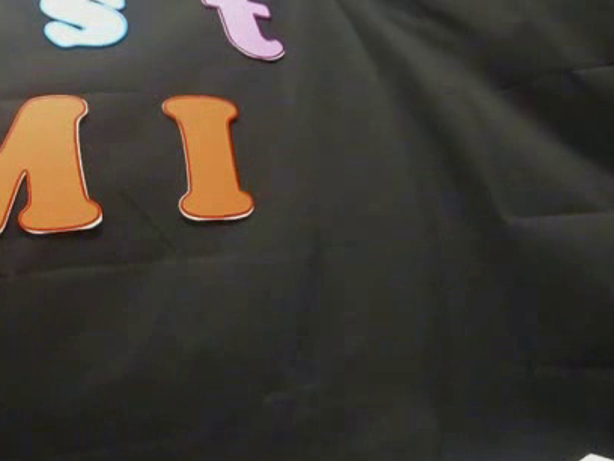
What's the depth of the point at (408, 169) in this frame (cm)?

141.0 centimetres

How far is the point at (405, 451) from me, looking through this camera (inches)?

45.0 inches

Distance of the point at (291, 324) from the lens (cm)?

107.4 centimetres

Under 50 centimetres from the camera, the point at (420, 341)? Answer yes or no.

no

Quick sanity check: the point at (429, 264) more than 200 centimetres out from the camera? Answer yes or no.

no

